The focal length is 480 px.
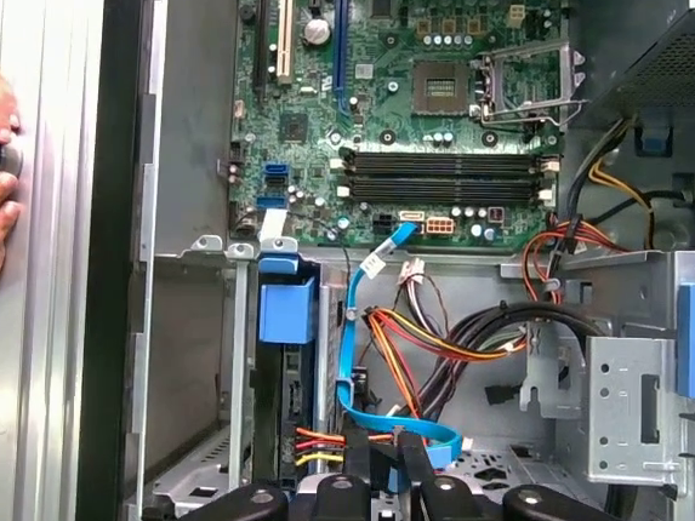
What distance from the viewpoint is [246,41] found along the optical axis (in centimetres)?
37.3

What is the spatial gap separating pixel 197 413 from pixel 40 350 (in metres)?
0.18

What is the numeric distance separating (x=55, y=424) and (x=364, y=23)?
0.41 m

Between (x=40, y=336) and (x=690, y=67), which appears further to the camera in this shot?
(x=40, y=336)

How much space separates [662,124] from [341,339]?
0.28 metres

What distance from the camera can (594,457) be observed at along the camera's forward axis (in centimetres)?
19.5

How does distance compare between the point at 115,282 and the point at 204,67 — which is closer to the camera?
the point at 115,282

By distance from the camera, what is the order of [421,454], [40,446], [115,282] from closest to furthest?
[421,454]
[115,282]
[40,446]

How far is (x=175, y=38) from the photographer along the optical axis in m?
0.28

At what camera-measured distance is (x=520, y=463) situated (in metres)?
0.31

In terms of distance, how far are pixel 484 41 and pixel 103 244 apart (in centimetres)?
29.6

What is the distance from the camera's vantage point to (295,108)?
366 mm

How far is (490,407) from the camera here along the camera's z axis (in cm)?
35.4

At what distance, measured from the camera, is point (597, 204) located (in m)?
0.35

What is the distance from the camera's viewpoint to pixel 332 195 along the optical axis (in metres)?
0.36

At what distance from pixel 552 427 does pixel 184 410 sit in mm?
257

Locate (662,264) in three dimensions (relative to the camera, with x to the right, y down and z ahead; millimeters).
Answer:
(137, 2, 204)

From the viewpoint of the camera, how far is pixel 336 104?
0.36m

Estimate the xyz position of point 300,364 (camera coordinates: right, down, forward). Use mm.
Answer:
(-22, 47, 220)

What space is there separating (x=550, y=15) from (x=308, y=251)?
0.25 metres

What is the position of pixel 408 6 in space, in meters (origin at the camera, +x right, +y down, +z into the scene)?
(0.046, -0.192, 0.362)

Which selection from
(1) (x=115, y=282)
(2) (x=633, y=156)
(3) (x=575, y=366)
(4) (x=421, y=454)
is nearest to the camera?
(4) (x=421, y=454)

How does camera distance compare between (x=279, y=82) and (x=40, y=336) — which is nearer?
(x=279, y=82)
